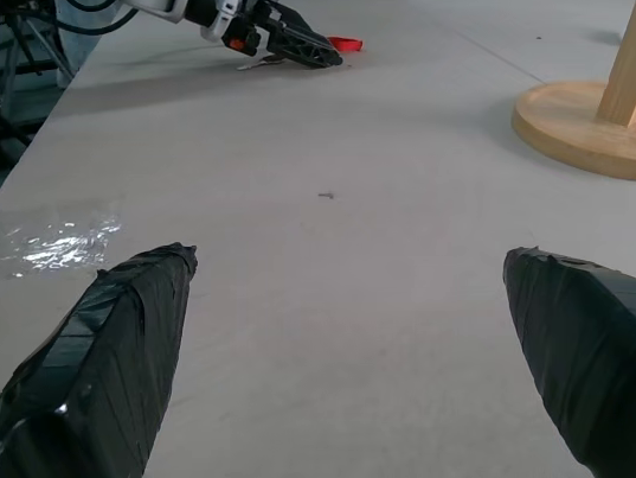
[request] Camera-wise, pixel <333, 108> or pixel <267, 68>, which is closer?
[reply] pixel <333, 108>
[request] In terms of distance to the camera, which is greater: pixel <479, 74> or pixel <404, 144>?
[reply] pixel <479, 74>
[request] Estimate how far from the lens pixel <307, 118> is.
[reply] approximately 349 millimeters
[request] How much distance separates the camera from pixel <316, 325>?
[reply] approximately 191 millimeters
